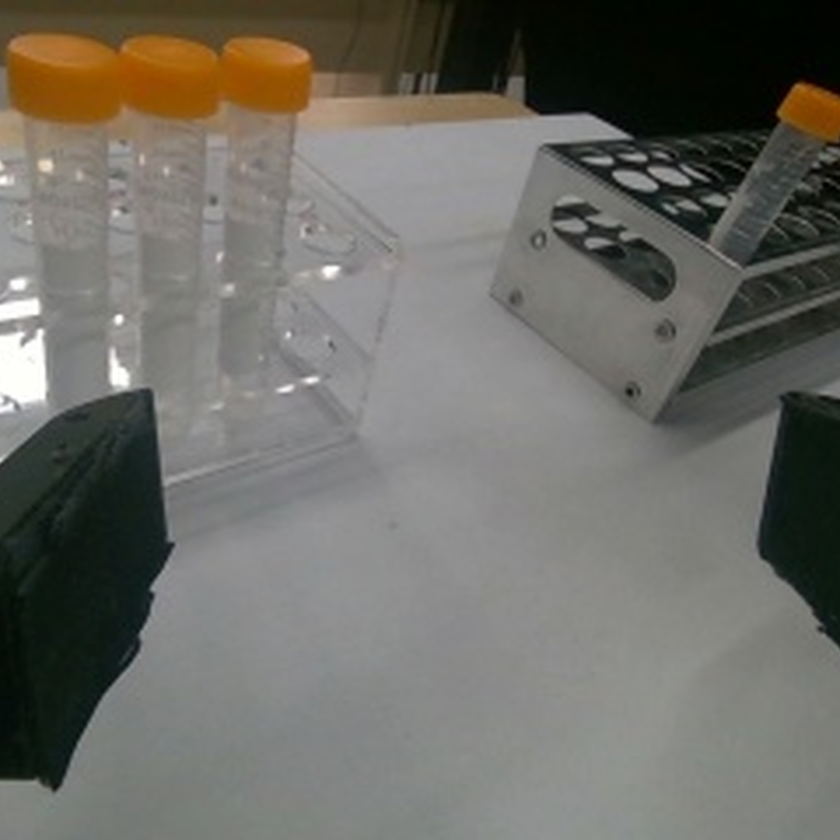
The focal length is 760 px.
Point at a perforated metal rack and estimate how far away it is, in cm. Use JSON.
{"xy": [698, 330], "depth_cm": 27.9}
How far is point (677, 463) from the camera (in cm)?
28.8
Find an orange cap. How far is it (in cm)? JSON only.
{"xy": [61, 64], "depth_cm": 14.1}
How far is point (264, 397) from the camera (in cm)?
23.5
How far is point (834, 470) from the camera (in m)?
0.089
